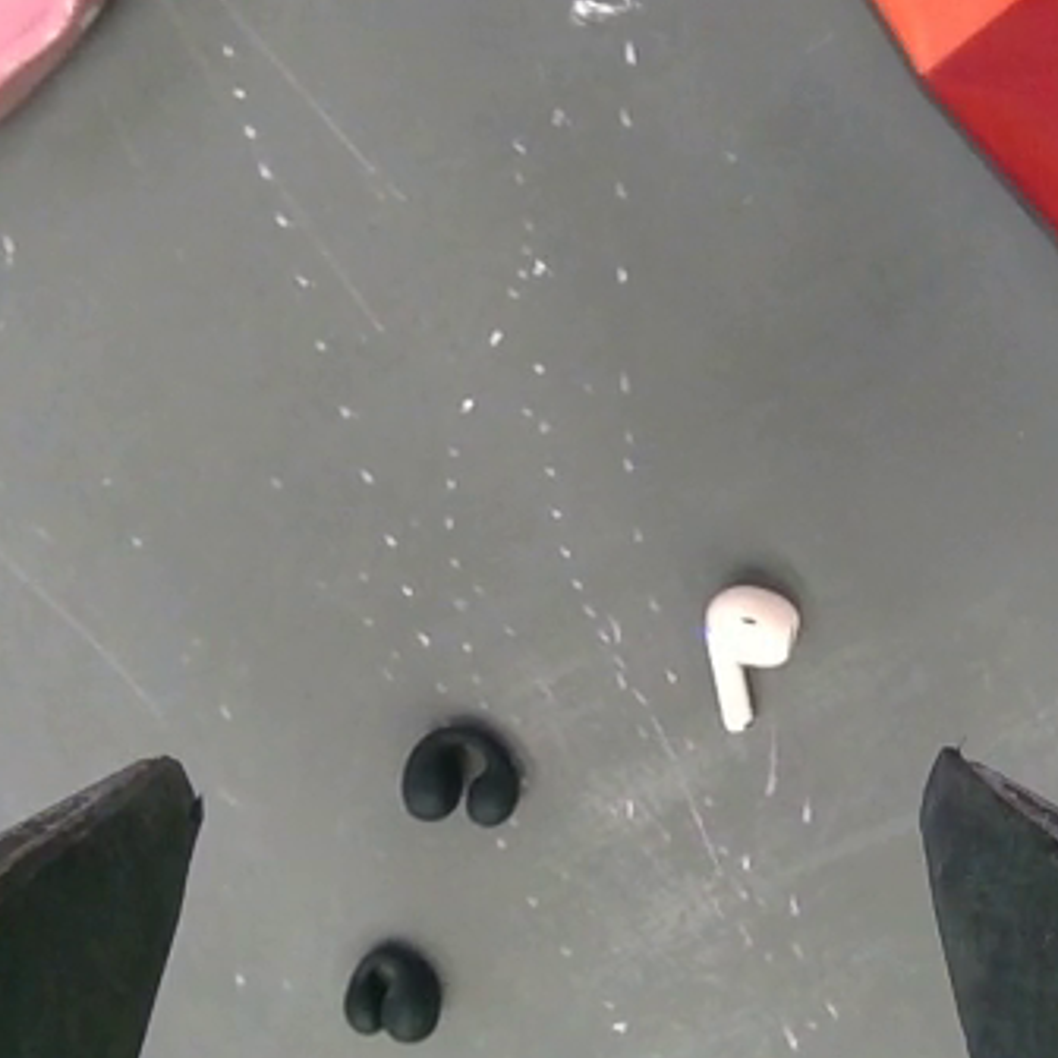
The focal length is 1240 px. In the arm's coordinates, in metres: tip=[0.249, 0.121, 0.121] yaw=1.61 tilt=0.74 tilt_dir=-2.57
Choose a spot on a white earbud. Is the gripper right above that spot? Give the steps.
White earbud: at (754, 625)
Where the gripper would land: (784, 601)
Gap right in the image ≈ -0.004 m
Gap up in the image ≈ -0.004 m
Image right, in the arm's axes = (cos(yaw), sin(yaw)) = (cos(1.61), sin(1.61)) = (-0.039, 0.999)
Image up, in the arm's axes = (-sin(yaw), cos(yaw)) = (-0.999, -0.039)
Move = gap right × image right + gap up × image up = -0.004 × (-0.039, 0.999) + (-0.004) × (-0.999, -0.039) = (0.004, -0.004) m
Target = tip + move = (0.249, 0.121) + (0.004, -0.004) = (0.253, 0.117) m
Length of the move = √(0.004² + (-0.004)²) = 0.006 m
Lined up (within 0.02 m)? 0.006 < 0.02, so yes
